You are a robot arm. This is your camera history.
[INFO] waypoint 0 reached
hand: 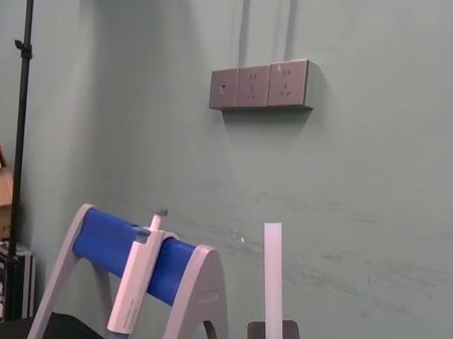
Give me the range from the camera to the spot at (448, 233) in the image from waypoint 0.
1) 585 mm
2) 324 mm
1)
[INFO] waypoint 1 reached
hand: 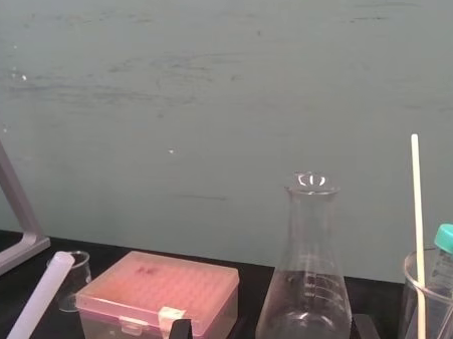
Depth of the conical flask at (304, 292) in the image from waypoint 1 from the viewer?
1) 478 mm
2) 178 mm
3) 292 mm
3)
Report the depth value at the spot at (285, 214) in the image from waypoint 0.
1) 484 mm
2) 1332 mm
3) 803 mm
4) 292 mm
3)
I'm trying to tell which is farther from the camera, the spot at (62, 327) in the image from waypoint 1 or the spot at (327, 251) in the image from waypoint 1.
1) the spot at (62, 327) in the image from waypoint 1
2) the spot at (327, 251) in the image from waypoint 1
1)
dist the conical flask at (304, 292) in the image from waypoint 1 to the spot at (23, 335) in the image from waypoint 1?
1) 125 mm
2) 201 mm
2)
